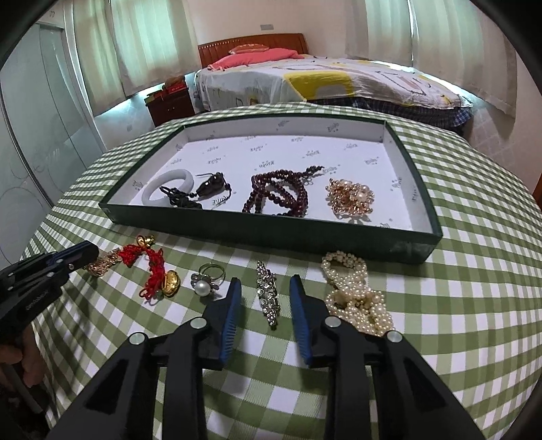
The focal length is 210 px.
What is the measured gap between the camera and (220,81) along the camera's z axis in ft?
3.109

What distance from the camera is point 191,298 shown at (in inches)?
5.42

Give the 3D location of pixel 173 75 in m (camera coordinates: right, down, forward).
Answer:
(-0.993, -1.724, 1.619)

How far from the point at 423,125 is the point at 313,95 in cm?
30.8

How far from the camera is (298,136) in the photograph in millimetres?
277

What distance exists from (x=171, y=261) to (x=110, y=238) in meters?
0.110

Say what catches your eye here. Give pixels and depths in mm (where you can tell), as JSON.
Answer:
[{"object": "pearl strand", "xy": [355, 294]}, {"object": "pearl ring", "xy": [206, 282]}, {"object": "bed", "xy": [338, 78], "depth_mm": 444}, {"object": "rhinestone clip", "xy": [267, 294], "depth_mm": 128}, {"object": "dark green box", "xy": [271, 233], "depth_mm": 141}, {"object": "black pendant", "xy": [206, 185], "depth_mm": 205}]

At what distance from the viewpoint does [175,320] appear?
0.127m

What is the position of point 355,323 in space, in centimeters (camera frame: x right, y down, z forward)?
(5.0, 5.0, 9.9)

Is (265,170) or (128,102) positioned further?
(128,102)

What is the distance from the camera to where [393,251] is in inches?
4.75

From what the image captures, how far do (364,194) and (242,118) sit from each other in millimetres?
225

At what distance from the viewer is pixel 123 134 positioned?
1.882m

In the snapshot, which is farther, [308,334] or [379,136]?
[379,136]

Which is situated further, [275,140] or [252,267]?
[275,140]

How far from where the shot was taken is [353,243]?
12.5 cm

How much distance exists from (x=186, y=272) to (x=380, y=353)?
0.141 m

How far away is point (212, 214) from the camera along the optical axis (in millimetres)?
141
